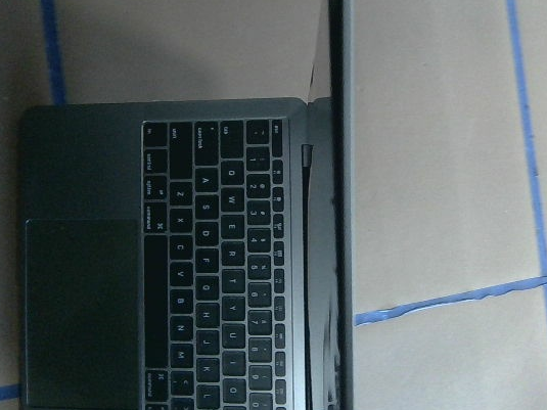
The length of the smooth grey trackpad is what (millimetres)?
120 mm
